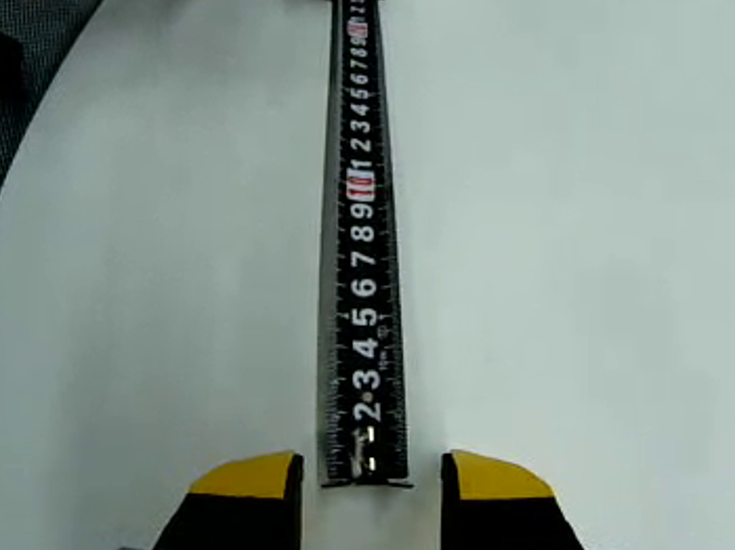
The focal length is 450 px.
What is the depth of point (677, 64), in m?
0.205
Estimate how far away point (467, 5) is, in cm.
21.9
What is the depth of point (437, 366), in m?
0.140
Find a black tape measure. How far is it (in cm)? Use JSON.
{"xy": [364, 443], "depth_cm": 11.5}
